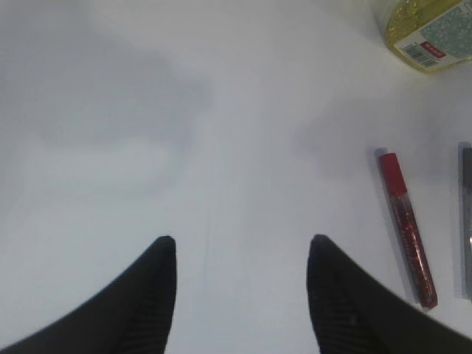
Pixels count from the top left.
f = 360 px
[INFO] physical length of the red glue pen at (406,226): 12.7 centimeters
